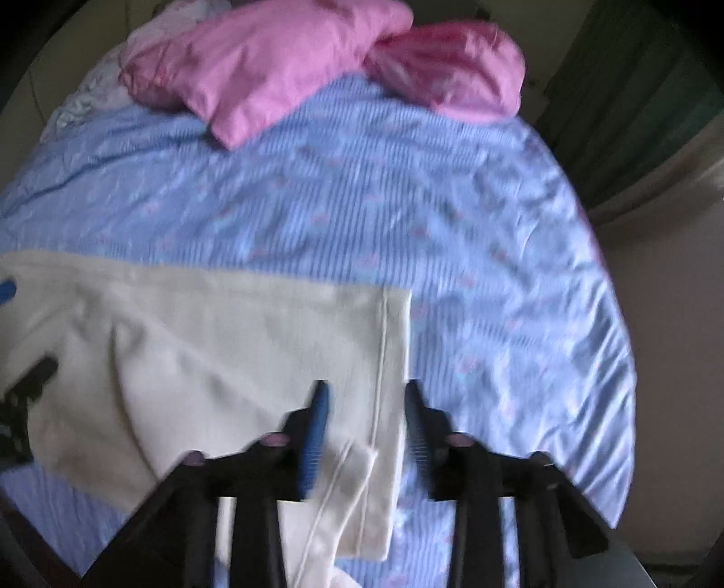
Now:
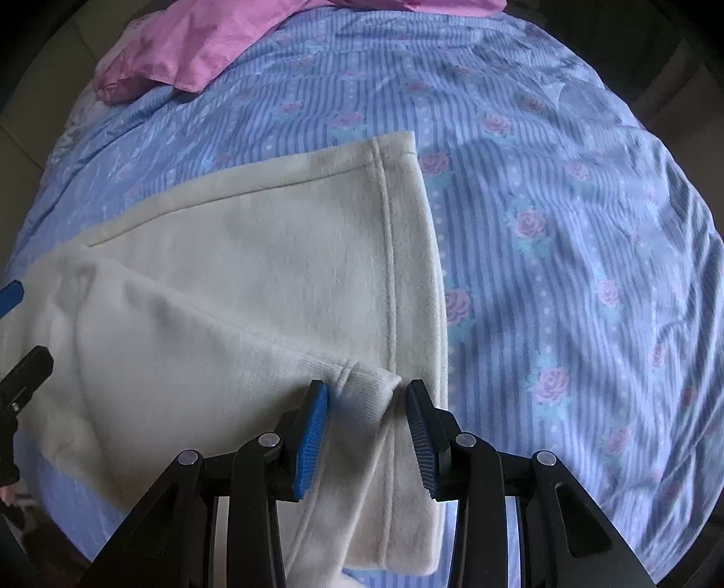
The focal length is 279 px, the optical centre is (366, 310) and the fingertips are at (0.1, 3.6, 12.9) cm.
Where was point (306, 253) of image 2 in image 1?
[327, 365]
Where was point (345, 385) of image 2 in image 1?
[346, 452]
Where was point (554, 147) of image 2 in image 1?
[503, 301]
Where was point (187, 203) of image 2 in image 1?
[231, 291]
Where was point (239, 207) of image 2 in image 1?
[278, 313]
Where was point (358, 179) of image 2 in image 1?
[368, 319]
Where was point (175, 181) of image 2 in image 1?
[212, 256]
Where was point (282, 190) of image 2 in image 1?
[313, 311]
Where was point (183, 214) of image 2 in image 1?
[226, 298]
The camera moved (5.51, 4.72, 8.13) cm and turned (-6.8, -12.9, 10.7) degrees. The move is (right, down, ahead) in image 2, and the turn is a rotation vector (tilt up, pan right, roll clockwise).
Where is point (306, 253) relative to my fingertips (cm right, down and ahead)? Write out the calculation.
Match in image 1: (327, 365)
Lens distortion: small
Without the rotation = (327, 365) rotated by (6.8, 12.9, -10.7) degrees = (398, 332)
Parallax in x = 398 − 306 = 92 px
Pixels from centre = 398 − 366 = 32 px
Depth = (focal length × move right − pixels from centre × move ahead) / parallax = (279 × 5.51 − 32 × 8.13) / 92 = (1537.29 − 260.16) / 92 = 1277.13 / 92 = 13.9 cm
Right of the camera = (x − centre x) × depth / focal length = (306 − 366) × 13.9 / 279 = -3.0 cm
Down from the camera = (y − centre y) × depth / focal length = (253 − 310) × 13.9 / 279 = -2.8 cm
From the fingertips = (right, down, depth) − fingertips = (-3.0, -2.8, 13.9) − (0.1, 3.6, 12.9) = (-3.1, -6.4, 1.0) cm
Between the fingers? no
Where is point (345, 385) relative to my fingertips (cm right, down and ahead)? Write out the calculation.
Match in image 1: (346, 452)
Lens distortion: small
Without the rotation = (346, 452) rotated by (6.8, 12.9, -10.7) degrees = (431, 410)
Parallax in x = 431 − 345 = 86 px
Pixels from centre = 431 − 366 = 65 px
Depth = (focal length × move right − pixels from centre × move ahead) / parallax = (279 × 5.51 − 65 × 8.13) / 86 = (1537.29 − 528.45) / 86 = 1008.84 / 86 = 11.7 cm
Right of the camera = (x − centre x) × depth / focal length = (345 − 366) × 11.7 / 279 = -0.9 cm
Down from the camera = (y − centre y) × depth / focal length = (385 − 310) × 11.7 / 279 = 3.1 cm
From the fingertips = (right, down, depth) − fingertips = (-0.9, 3.1, 11.7) − (0.1, 3.6, 12.9) = (-1.0, -0.5, -1.2) cm
Between the fingers? yes
